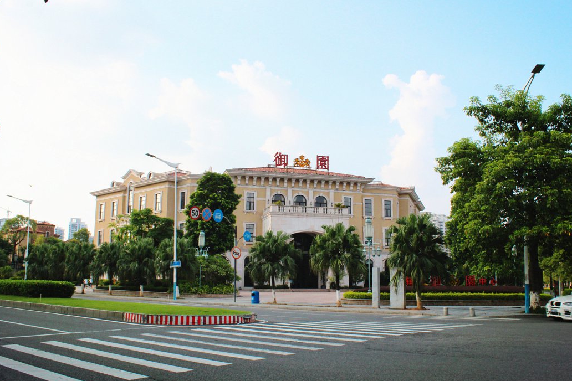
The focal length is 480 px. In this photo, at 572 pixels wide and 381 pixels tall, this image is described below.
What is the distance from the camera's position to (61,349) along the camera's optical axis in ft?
32.6

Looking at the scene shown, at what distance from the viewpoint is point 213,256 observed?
1615 inches

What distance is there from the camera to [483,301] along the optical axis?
26906 millimetres

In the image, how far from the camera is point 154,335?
12.2m

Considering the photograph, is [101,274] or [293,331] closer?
[293,331]

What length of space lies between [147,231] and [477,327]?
1642 inches

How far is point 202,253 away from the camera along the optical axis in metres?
41.2

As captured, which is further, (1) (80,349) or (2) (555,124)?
(2) (555,124)

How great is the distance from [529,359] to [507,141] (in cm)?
1587

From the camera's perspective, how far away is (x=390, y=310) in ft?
78.2

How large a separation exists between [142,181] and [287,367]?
56.8 metres

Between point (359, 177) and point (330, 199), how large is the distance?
14.7 ft

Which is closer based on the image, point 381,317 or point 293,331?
point 293,331

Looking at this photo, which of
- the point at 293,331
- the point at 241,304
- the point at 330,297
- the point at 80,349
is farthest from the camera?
the point at 330,297

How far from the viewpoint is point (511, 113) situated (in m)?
21.4

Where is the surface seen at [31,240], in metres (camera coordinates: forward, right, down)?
(70.86, -37.21, 7.34)

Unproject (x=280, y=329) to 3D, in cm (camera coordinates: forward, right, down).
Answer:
(1385, -17, 404)

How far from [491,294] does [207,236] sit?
25616mm

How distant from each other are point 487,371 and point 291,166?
167 ft

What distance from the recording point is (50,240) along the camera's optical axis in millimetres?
62143

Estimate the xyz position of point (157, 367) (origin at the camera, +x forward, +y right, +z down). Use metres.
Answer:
(7.77, -2.08, 2.86)

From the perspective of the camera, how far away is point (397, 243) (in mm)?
24154

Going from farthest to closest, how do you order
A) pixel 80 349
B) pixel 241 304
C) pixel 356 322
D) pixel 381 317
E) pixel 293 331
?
pixel 241 304 → pixel 381 317 → pixel 356 322 → pixel 293 331 → pixel 80 349
